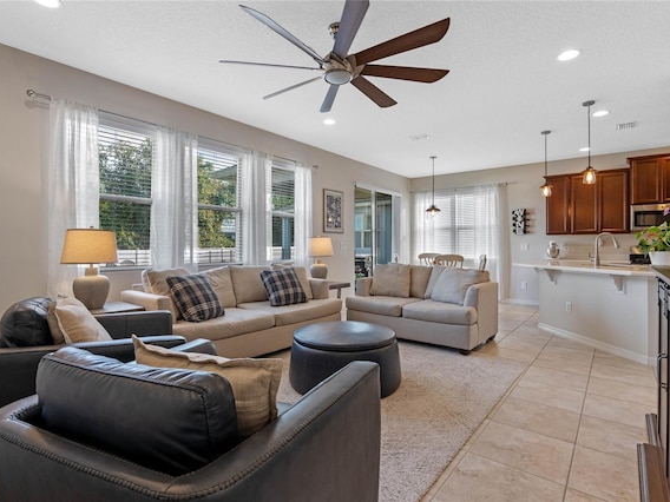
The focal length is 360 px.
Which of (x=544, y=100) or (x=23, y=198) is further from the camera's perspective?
(x=544, y=100)

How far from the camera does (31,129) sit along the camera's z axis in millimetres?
2992

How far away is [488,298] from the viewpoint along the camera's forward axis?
4.03 m

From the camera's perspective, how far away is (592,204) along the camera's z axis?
6032 millimetres

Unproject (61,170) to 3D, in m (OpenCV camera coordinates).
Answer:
(-2.37, -0.70, 3.10)

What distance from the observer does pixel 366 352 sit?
2.57 meters

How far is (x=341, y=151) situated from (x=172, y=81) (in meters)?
3.05

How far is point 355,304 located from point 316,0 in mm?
3158

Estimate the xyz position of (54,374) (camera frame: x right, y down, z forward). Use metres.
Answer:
(-0.74, 0.33, 0.94)

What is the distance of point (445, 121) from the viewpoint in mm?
4546

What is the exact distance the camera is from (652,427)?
1.99 metres

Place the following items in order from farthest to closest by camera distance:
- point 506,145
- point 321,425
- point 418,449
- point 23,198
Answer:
point 506,145, point 23,198, point 418,449, point 321,425

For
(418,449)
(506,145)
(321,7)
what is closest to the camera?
(418,449)

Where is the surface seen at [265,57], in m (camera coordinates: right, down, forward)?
(-0.57, -1.61, 2.98)

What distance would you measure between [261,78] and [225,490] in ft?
11.2

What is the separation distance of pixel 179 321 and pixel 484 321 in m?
3.06

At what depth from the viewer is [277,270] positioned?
4.20 metres

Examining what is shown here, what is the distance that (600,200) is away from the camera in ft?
19.5

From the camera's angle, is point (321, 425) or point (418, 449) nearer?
point (321, 425)

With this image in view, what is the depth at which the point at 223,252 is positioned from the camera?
4517 mm

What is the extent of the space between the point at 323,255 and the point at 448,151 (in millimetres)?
2806

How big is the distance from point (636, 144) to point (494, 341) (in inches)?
160

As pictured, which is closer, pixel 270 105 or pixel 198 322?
pixel 198 322
